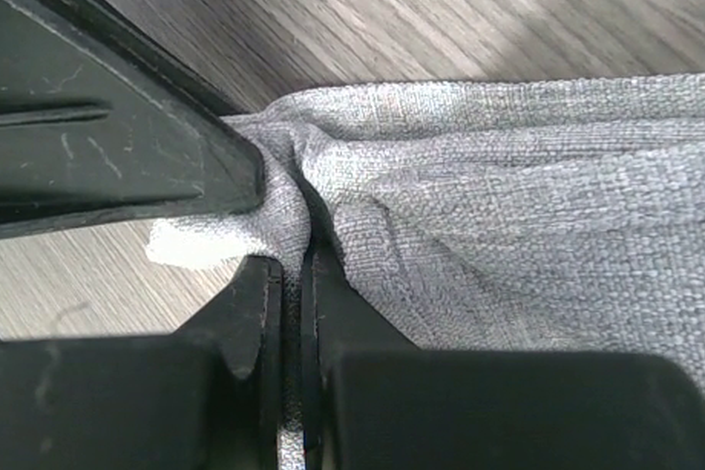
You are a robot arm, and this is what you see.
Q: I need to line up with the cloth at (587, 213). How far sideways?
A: Roughly 2.0 inches right.
